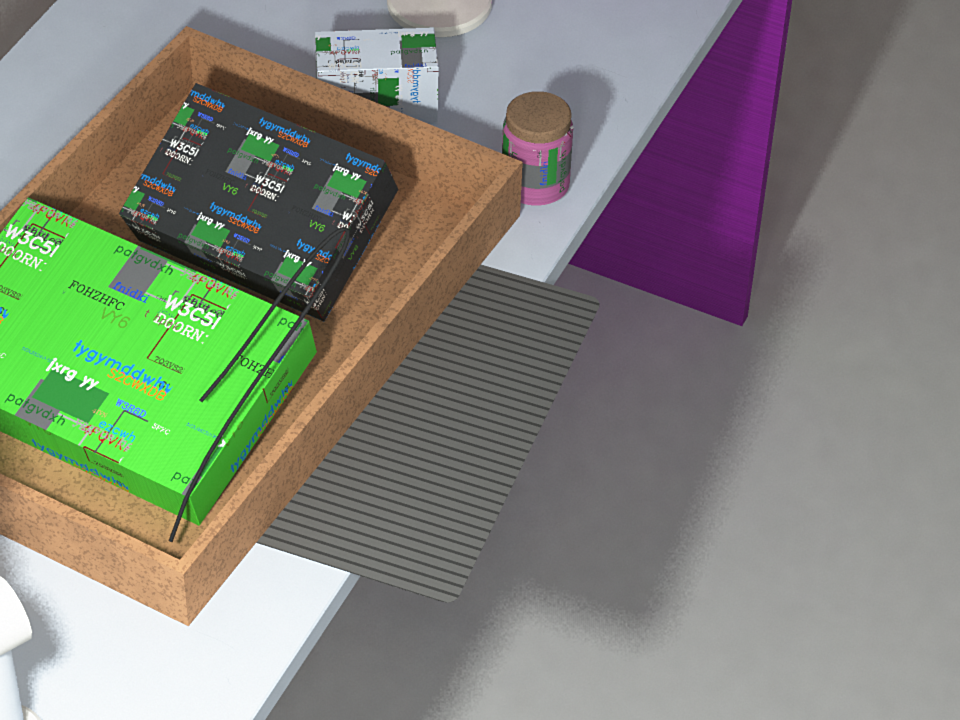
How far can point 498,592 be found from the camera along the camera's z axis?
127.17 inches

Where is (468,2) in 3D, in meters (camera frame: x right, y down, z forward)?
(-0.013, -0.389, 2.893)

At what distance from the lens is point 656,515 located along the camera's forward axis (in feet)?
10.884

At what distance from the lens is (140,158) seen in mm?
2730

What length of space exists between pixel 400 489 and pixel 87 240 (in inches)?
15.18

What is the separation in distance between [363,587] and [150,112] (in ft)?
2.458

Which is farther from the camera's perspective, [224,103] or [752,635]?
[752,635]

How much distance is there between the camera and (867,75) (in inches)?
153.08

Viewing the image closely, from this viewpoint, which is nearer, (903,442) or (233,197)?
(233,197)

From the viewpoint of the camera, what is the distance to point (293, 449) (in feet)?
7.842

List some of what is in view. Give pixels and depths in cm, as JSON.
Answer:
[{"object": "jar", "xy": [540, 145], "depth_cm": 263.6}]

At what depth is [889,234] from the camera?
366.5 cm

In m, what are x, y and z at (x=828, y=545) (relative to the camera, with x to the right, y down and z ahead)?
(0.432, 0.230, 3.291)

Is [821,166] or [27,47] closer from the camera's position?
[27,47]

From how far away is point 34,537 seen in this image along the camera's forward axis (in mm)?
2369

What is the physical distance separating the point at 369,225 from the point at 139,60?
40.5 cm

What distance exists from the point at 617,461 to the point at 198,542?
3.787 feet

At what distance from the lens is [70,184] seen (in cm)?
265.0
